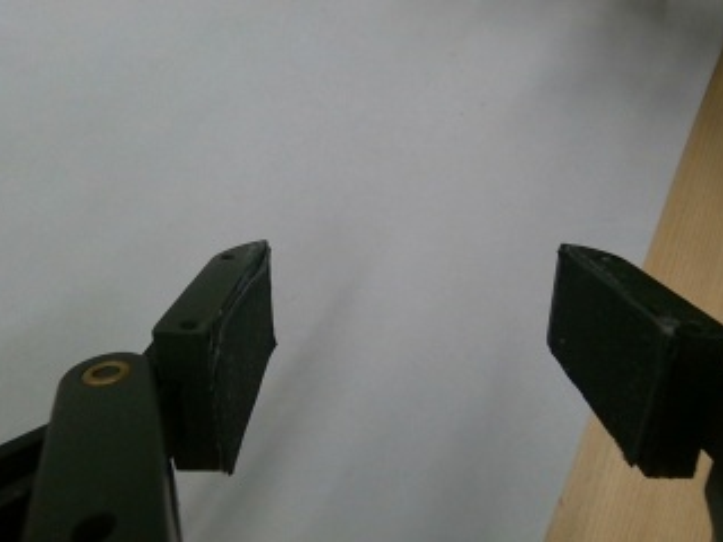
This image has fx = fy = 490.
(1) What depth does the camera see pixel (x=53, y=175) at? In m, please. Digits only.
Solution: 0.166
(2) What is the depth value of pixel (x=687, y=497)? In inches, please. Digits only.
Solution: 7.6
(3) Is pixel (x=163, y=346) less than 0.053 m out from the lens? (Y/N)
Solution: N.
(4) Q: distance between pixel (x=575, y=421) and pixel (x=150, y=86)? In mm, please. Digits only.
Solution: 203
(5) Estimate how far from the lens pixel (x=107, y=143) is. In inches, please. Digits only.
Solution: 6.8
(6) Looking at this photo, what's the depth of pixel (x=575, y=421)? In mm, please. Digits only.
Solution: 180
